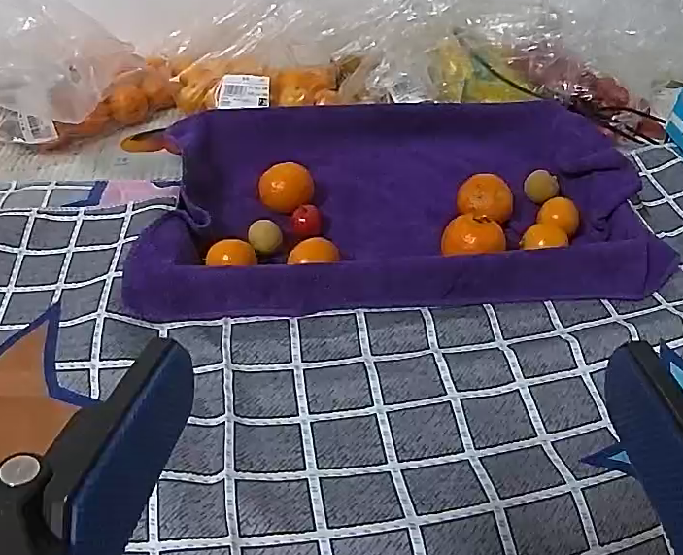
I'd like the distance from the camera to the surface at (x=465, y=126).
In camera coordinates, the surface at (x=465, y=126) has a depth of 524 mm.
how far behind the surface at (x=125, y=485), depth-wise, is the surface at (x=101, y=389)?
Behind the surface at (x=125, y=485), at a greater camera distance, sits the surface at (x=101, y=389), by 246 mm.
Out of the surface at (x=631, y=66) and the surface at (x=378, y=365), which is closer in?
In this photo, of the surface at (x=631, y=66) and the surface at (x=378, y=365), the one closer to the camera is the surface at (x=378, y=365).
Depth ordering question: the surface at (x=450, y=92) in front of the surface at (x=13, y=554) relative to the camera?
No
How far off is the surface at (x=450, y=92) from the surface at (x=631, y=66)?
The distance of the surface at (x=631, y=66) from the surface at (x=450, y=92) is about 221 mm.
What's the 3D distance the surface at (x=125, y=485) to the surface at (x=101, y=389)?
The distance of the surface at (x=125, y=485) from the surface at (x=101, y=389) is about 271 mm.
